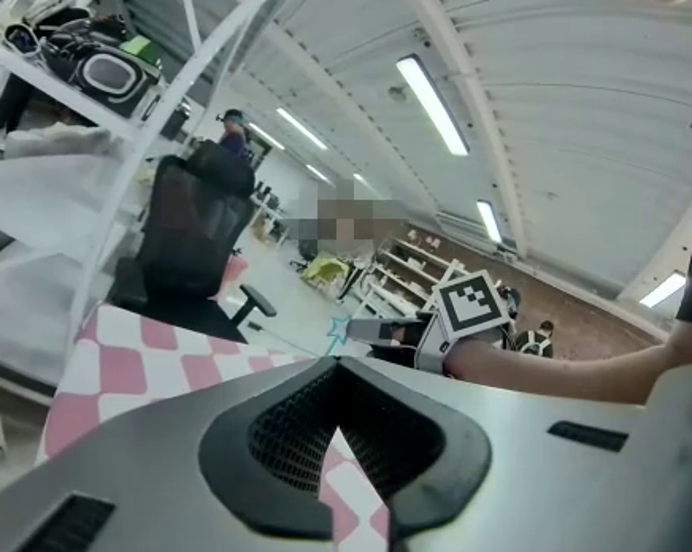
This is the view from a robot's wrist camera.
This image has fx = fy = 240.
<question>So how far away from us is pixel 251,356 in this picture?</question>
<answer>It's about 48.0 cm away.</answer>
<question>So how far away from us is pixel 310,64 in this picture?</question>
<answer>It's about 232.8 cm away.</answer>
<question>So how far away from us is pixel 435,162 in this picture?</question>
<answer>It's about 328.1 cm away.</answer>
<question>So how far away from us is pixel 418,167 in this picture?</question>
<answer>It's about 373.3 cm away.</answer>
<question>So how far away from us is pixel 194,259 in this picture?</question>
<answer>It's about 97.8 cm away.</answer>
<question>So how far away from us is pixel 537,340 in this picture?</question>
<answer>It's about 279.6 cm away.</answer>
